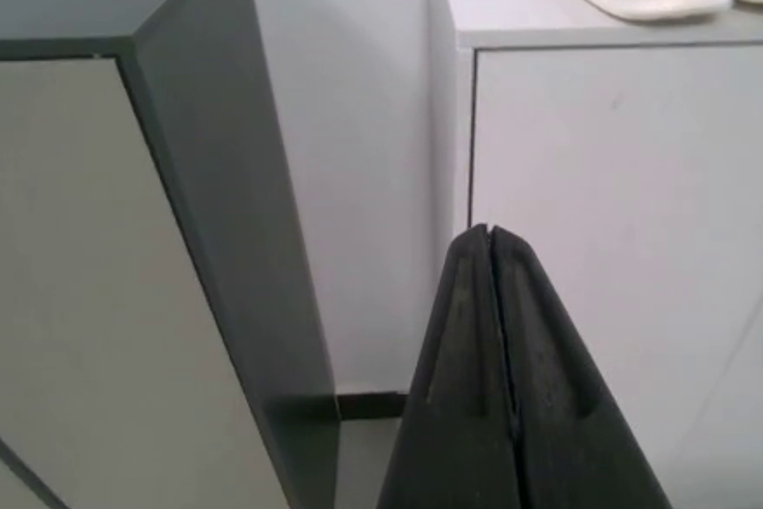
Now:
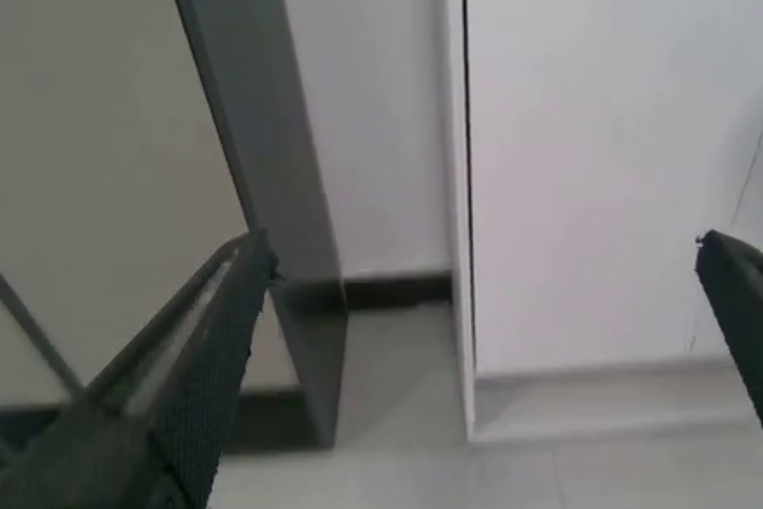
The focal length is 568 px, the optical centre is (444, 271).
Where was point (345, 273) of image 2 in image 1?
[338, 389]
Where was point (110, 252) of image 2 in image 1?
[136, 458]
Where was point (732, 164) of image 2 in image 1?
[696, 395]
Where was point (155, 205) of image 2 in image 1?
[180, 429]
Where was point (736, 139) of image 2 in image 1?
[700, 380]
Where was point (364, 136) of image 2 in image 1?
[361, 285]
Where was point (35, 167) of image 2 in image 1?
[71, 408]
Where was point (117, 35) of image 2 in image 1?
[154, 327]
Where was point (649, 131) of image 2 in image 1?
[624, 377]
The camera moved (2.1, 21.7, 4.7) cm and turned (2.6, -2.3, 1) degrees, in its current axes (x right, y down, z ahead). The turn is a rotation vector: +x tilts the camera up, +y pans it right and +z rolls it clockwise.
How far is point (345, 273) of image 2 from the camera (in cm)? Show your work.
In image 1: (338, 389)
Lens distortion: small
With the camera's turn undone = (338, 389) rotated by (-2.6, 2.3, -1) degrees = (363, 417)
Disparity in y = 417 - 273 = 144 px
Pixels from centre = 417 - 271 = 146 px
Depth = (focal length * move down - pixels from centre * move ahead) / disparity = (568 * 21.7 - 146 * 4.7) / 144 = (12325.6 - 686.2) / 144 = 11639.4 / 144 = 80.8 cm
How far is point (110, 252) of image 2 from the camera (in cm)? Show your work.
In image 1: (136, 458)
Lens distortion: small
With the camera's turn undone = (136, 458) rotated by (-2.6, 2.3, -1) degrees = (164, 488)
Disparity in y = 488 - 252 = 236 px
Pixels from centre = 488 - 271 = 217 px
Depth = (focal length * move down - pixels from centre * move ahead) / disparity = (568 * 21.7 - 217 * 4.7) / 236 = (12325.6 - 1019.9) / 236 = 11305.7 / 236 = 47.9 cm
